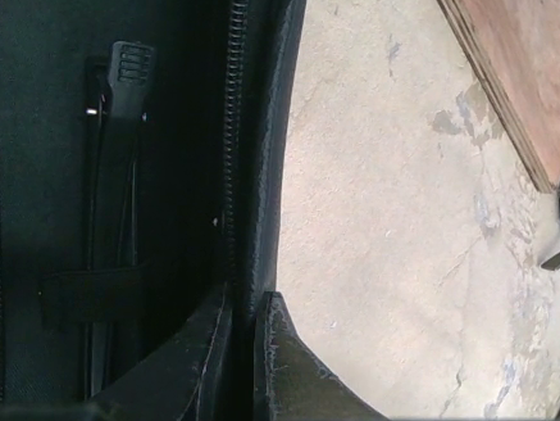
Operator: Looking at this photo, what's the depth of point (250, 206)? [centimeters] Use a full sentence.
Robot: The camera is separated from point (250, 206) by 13.7 cm.
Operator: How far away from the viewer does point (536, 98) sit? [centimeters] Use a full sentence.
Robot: The depth of point (536, 98) is 36.7 cm.
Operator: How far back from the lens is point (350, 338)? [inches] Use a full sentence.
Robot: The estimated depth of point (350, 338) from the camera is 11.0 in.
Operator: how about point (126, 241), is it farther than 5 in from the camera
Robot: Yes
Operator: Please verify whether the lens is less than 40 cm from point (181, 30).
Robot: Yes
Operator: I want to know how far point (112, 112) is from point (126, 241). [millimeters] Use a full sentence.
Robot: Taking depth into account, point (112, 112) and point (126, 241) are 42 mm apart.
